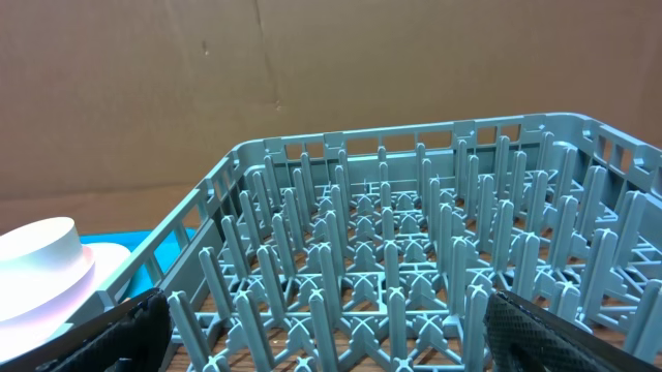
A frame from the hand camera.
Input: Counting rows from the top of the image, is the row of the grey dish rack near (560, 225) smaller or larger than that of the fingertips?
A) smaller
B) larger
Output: A)
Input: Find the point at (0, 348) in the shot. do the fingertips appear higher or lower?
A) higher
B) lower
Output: A)
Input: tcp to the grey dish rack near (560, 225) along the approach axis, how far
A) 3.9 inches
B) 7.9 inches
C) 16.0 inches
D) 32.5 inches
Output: B)
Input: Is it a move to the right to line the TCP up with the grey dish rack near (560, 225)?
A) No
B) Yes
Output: B)
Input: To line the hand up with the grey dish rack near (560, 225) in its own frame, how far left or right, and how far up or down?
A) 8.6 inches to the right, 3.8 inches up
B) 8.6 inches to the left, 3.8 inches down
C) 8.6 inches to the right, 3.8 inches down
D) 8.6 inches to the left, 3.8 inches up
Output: C)
